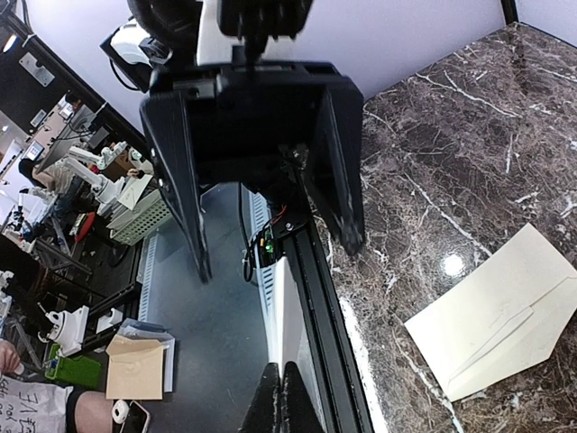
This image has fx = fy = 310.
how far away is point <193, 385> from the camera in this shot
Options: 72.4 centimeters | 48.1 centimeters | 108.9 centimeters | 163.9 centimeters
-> 48.1 centimeters
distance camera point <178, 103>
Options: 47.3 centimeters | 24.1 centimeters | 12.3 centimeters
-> 12.3 centimeters
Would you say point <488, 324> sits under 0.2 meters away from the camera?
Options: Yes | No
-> No
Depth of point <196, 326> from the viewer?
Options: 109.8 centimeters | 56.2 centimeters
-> 56.2 centimeters
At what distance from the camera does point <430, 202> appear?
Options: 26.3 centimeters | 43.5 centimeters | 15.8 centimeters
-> 43.5 centimeters
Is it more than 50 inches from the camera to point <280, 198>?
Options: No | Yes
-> No
